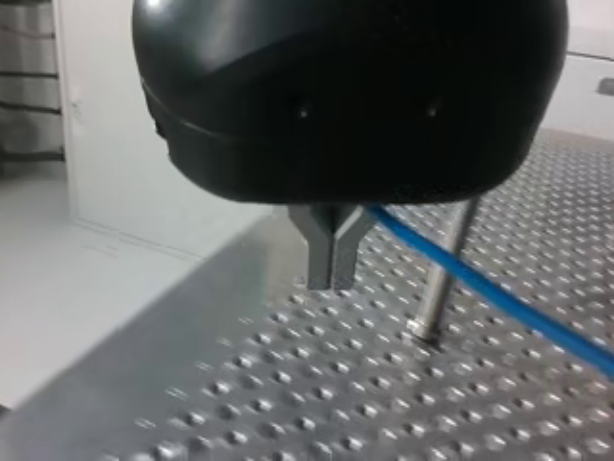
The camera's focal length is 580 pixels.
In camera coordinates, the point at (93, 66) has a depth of 147 cm.
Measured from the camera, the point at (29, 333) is 126 cm away.
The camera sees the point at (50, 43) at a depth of 177 cm.
